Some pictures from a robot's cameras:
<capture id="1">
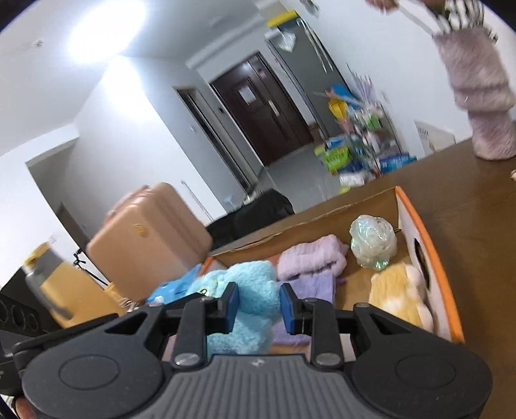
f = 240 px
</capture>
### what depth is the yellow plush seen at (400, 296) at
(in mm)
168 mm

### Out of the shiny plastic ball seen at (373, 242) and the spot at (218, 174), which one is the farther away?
the spot at (218, 174)

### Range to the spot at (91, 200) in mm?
3130 mm

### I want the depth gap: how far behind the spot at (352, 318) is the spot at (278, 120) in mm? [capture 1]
4053 mm

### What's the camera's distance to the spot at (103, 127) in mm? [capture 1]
2459 mm

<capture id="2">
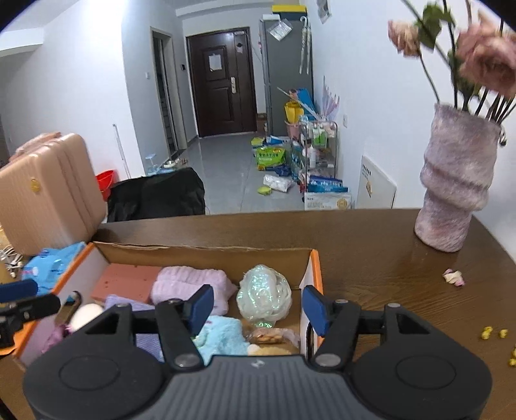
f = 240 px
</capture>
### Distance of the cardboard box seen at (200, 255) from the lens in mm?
287 mm

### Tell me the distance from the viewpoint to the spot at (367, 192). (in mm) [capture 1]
432 mm

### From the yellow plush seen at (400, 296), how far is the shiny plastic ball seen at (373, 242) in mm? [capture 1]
97 mm

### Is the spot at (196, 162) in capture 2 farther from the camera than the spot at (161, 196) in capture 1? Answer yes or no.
yes

